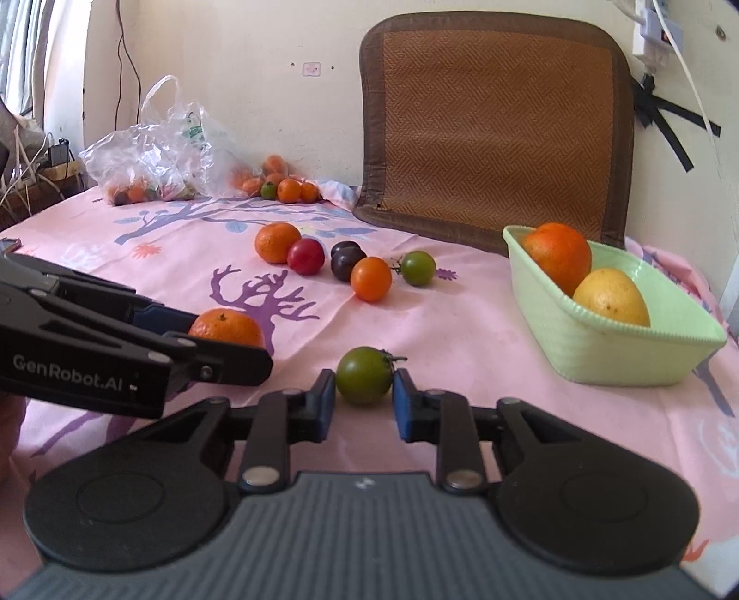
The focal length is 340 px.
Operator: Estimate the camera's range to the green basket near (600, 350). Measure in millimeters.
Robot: It's 157 mm away.
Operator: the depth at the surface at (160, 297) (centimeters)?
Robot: Looks like 23.0 cm.
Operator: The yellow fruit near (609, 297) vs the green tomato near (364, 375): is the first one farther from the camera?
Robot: Yes.
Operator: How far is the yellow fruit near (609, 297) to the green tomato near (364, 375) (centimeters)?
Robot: It comes to 15.5 cm.
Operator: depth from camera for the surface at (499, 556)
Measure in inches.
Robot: Estimated at 1.4 in.
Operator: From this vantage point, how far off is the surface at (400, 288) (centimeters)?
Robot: 27.0 cm or so.
